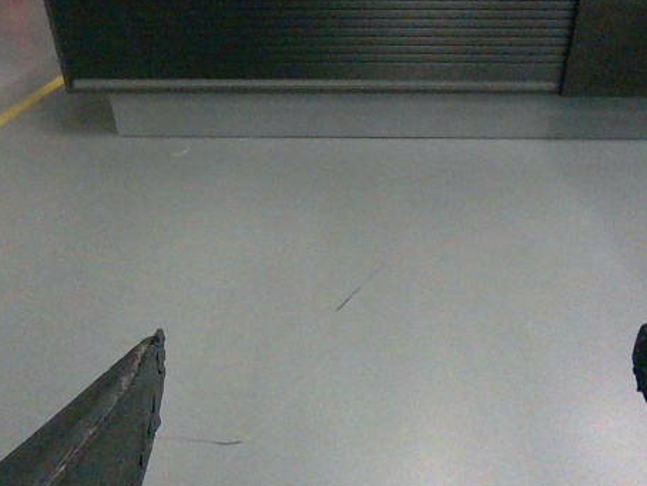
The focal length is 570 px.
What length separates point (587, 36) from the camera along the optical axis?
4.582ft

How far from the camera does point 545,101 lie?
5.204 feet

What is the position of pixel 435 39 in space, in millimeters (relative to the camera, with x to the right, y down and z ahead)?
(290, -528, 1467)

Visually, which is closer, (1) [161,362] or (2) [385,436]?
(1) [161,362]

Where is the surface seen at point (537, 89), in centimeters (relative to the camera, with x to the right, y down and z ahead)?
(56.7, -40.7, 149.4)

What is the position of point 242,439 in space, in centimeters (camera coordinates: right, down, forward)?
(-10.7, 26.5, 79.2)

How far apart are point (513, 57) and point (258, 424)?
113.2 centimetres

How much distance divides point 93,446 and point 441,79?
1544mm

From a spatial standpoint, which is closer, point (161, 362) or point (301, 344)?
point (161, 362)

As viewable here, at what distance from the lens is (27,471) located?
0.238 ft

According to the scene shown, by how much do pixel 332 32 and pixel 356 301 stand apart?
767 millimetres

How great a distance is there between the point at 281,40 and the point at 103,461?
59.03 inches

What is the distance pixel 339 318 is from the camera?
1.007 meters

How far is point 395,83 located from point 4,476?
1532 mm

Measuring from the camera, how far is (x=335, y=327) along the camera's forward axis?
3.238 ft

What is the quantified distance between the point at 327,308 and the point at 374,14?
0.818 meters

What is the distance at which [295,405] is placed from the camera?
0.841 metres

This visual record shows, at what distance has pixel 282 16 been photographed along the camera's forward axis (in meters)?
1.438

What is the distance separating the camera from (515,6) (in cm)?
138.8

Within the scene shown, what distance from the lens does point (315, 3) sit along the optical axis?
4.643ft
